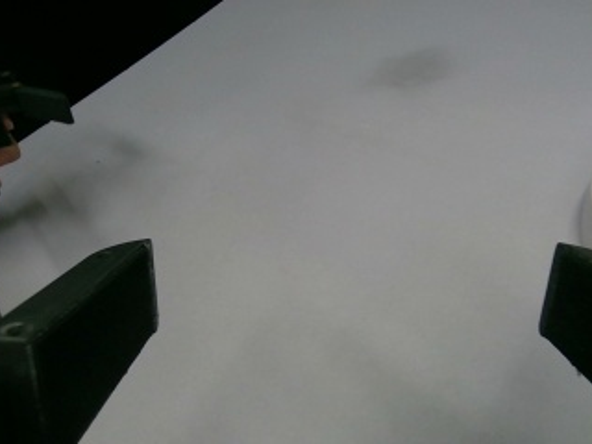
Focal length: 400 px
Q: What's the depth to the point at (589,339)? Reply in plain English.
A: That's 0.079 m.
Q: How far back from the lens is the point at (480,171)? Reply in plain English.
A: Its depth is about 0.226 m.
Q: How far into the scene is the point at (502,419), counting from the camera? Reply in plain English.
A: The depth is 0.147 m.
Q: The point at (472,343) closer than 0.24 m to the lens? Reply YES or NO.
A: YES.
Q: Report the point-to-point distance between the point at (269,128) and the point at (2,113). Reply in plain English.
A: Estimated: 0.205 m.
Q: Work out how far the point at (357,404) is from the point at (589,339). Reply in plain English.
A: Straight line: 0.111 m.
Q: So how far away from us is the point at (269,128) in this picture? Reply in plain English.
A: Around 0.336 m.
Q: Ranking the point at (357,404) and the point at (2,113) by distance from the camera, which comes out farther? Reply in plain English.
A: I think the point at (2,113).
